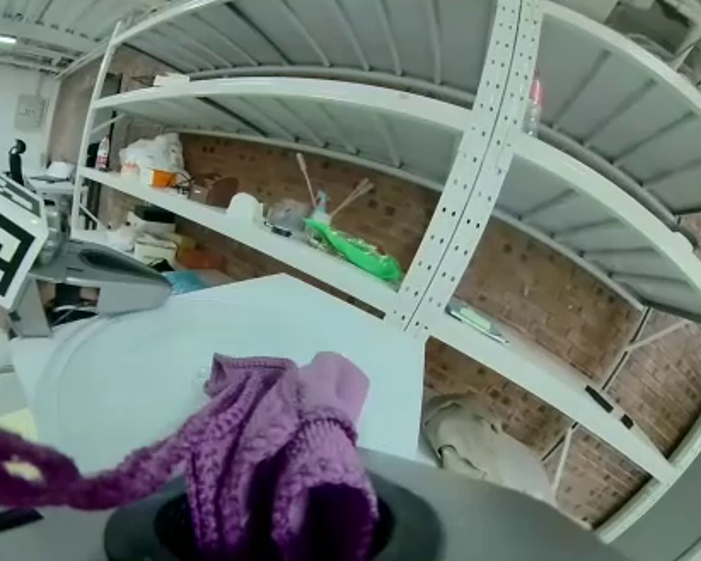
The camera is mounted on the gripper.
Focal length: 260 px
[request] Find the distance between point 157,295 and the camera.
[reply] 20.3 cm
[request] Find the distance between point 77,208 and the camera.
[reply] 104.7 cm
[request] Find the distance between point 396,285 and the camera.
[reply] 67.6 cm
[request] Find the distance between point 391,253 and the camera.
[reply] 124.7 cm
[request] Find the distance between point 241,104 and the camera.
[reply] 85.1 cm
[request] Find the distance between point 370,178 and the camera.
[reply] 123.0 cm
